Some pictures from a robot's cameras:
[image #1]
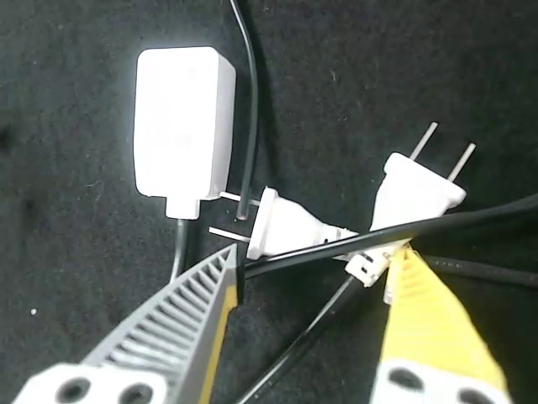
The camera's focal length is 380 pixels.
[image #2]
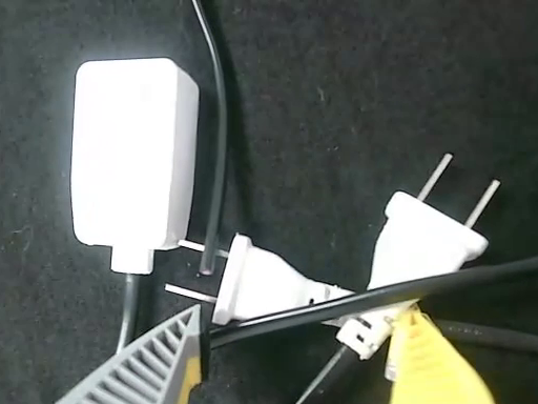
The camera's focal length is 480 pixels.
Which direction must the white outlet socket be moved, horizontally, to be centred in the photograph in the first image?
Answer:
right
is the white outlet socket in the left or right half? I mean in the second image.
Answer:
left
